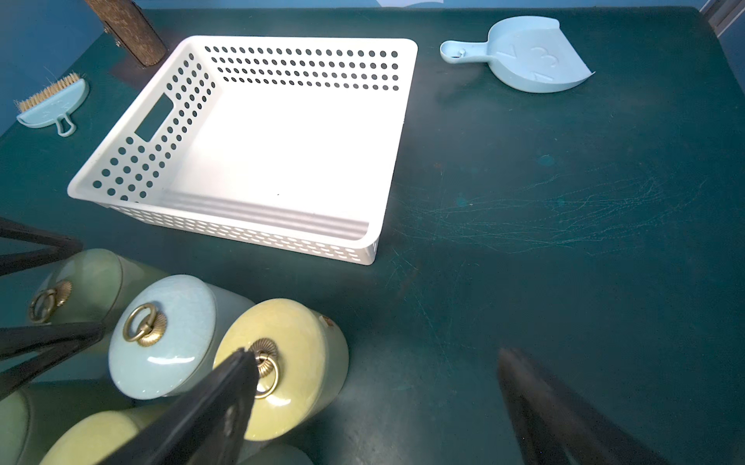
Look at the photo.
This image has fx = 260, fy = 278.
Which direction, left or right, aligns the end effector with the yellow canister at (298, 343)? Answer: left
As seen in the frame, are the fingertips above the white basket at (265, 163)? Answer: no
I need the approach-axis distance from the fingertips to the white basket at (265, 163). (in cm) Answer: about 30.6 centimeters
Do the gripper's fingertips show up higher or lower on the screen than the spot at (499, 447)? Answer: higher
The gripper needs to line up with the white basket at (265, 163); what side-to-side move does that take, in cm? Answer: left by 15.6 centimeters
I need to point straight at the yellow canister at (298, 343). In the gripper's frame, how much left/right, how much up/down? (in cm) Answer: left by 5.2 centimeters, then down by 6.2 centimeters
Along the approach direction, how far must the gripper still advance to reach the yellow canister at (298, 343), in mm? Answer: about 64 millimeters
